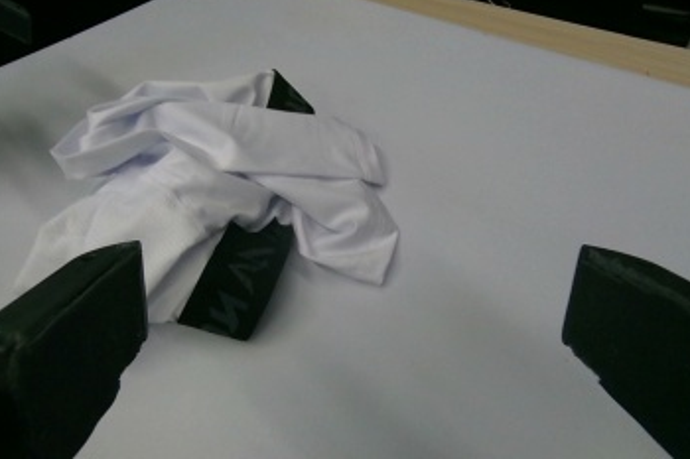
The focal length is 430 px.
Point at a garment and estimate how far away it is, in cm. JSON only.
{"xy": [219, 164], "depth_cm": 24.0}
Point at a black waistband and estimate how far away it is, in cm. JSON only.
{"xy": [241, 280], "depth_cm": 21.0}
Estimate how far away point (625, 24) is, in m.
1.465
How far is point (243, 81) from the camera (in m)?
0.283
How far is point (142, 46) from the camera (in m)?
0.468
